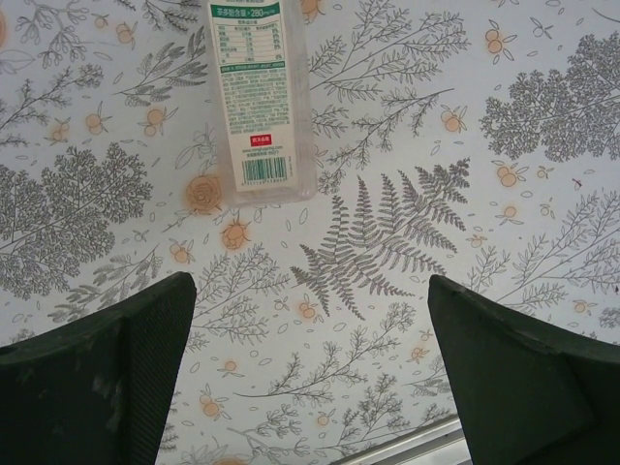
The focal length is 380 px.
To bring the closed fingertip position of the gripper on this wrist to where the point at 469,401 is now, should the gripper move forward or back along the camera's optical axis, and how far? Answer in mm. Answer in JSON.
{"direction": "back", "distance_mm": 40}

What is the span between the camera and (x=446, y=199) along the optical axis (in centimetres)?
28.7

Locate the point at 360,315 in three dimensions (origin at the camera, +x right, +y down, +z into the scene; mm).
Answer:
(43, 65, 301)

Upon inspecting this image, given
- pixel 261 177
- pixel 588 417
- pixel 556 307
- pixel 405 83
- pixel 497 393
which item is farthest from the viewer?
pixel 556 307

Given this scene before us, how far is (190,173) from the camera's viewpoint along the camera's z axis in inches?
11.36

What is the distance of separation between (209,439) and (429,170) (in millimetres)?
285

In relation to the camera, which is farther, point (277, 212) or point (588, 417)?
point (277, 212)

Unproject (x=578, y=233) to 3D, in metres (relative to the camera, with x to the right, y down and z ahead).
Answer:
(0.209, 0.001, 0.288)

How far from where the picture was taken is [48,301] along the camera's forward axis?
306mm

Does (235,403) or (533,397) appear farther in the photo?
(235,403)

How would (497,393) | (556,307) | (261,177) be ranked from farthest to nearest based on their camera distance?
(556,307) > (261,177) > (497,393)

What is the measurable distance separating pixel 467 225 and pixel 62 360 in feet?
0.910

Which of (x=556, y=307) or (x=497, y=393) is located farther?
(x=556, y=307)

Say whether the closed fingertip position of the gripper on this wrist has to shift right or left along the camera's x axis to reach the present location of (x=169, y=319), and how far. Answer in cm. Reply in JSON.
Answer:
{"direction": "left", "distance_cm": 4.7}

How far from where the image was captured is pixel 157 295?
0.386 feet

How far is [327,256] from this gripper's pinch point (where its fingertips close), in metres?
0.147

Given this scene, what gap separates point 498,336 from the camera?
0.300 ft

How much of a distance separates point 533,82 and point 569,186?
8.2 centimetres

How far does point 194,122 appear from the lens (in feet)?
0.929

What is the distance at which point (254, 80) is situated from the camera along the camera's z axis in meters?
0.219

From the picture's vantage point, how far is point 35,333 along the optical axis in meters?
0.310

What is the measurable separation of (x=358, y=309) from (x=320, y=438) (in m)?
0.117

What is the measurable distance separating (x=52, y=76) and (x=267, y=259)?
0.693 feet

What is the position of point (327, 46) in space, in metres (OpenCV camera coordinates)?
(0.016, -0.135, 0.273)

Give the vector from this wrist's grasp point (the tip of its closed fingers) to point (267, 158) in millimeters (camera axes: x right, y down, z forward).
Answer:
(-24, -63, 75)

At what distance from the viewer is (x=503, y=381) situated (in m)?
0.089

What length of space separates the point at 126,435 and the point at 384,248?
0.745ft
